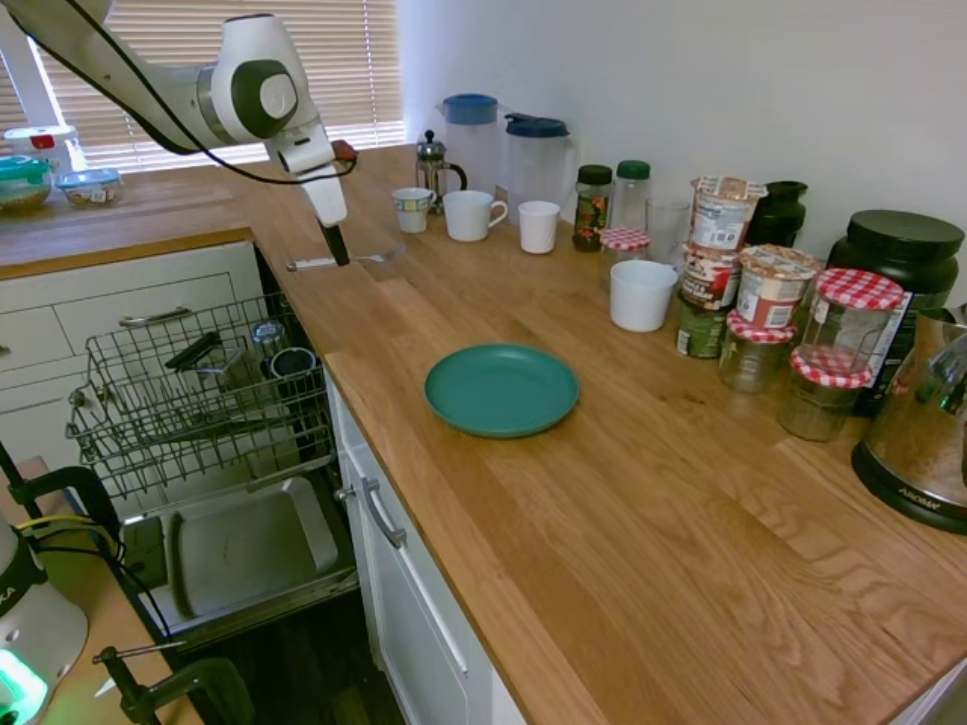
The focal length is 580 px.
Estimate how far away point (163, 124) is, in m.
0.696
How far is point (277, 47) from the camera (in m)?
0.721
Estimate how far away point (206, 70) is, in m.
0.670
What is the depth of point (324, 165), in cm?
77.8
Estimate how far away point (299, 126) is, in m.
0.774
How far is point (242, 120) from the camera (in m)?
0.672
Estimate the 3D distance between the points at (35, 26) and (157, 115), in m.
0.176
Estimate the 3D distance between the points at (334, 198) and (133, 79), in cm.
25.3
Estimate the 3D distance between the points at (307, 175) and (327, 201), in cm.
4.0
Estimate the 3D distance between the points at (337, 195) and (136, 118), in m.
0.244
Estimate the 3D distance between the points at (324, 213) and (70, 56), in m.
0.305
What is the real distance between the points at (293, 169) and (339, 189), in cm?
6.1
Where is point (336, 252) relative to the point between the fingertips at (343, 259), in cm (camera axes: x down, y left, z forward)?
-0.5, 0.6, -2.4
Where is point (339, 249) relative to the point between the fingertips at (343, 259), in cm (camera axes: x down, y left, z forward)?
-1.0, 0.1, -2.5
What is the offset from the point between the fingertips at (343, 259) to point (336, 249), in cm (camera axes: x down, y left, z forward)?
-0.9, 0.5, -2.7
